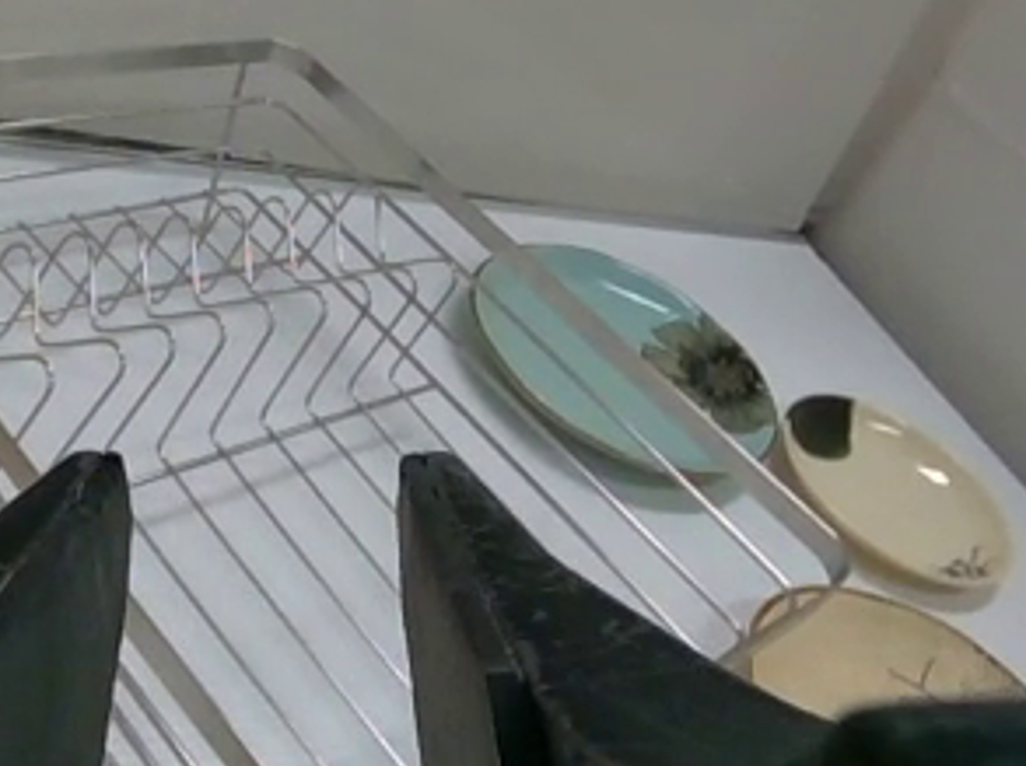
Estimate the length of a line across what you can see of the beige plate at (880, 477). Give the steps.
Physical span ≈ 14.8 cm
Edge pixels: (790, 415), (1003, 575)
Span in the image = √((1003 − 790)² + (575 − 415)²) = 266 px
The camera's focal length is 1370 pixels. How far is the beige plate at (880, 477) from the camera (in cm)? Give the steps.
Depth = focal length × physical span ÷ span in the image = 1370 × 14.8 ÷ 266 = 76.2 cm
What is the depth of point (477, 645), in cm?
9.1
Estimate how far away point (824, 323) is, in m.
0.97
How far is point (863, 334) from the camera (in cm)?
97.8
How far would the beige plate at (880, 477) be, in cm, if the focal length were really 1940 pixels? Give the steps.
Depth = focal length × physical span ÷ span in the image = 1940 × 14.8 ÷ 266 = 107.9 cm
